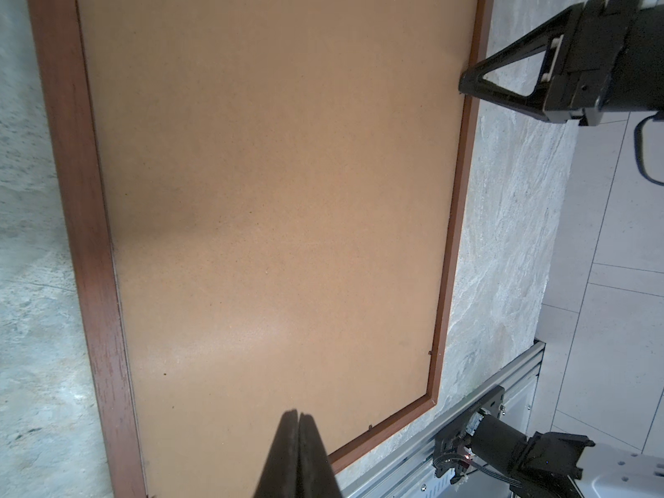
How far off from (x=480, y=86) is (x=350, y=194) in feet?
0.562

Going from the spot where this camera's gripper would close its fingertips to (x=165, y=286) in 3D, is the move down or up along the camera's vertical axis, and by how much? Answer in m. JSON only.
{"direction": "up", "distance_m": 0.035}

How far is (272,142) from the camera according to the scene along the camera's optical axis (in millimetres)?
176

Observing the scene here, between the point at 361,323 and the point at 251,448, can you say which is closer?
the point at 251,448

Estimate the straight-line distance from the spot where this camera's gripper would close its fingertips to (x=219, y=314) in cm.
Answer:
10.0

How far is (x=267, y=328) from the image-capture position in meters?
0.195

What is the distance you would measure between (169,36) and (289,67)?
0.069 meters

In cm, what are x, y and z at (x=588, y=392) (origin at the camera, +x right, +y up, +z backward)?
(51.2, -27.3, -62.5)

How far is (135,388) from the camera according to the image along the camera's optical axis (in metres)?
0.141

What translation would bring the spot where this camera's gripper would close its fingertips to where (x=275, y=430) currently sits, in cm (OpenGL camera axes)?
(-3.3, -8.2, -12.3)

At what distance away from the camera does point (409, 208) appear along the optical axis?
283 mm

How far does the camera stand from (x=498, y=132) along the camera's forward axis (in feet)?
1.229

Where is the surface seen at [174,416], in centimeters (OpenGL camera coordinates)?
(-10.0, -9.9, -16.0)

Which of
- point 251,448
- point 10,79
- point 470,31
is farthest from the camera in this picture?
point 470,31

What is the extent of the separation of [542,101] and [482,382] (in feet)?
1.345

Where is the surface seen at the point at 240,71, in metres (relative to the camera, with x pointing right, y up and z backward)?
(-0.053, 0.094, -0.156)

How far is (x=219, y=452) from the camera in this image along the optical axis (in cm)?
18.4

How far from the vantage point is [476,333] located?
44.6 centimetres

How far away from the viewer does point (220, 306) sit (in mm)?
170

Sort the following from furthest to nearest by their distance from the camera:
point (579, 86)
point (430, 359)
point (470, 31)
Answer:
point (430, 359) → point (470, 31) → point (579, 86)

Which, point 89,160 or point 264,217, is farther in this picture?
point 264,217

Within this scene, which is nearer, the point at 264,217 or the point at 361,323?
the point at 264,217

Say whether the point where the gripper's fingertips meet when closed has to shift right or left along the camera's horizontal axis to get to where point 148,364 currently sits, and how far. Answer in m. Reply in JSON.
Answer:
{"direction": "left", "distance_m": 0.092}

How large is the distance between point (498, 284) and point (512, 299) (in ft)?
0.253

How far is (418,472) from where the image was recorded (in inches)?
15.73

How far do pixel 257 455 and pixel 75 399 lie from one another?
13.6 cm

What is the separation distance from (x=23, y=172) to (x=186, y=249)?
74 millimetres
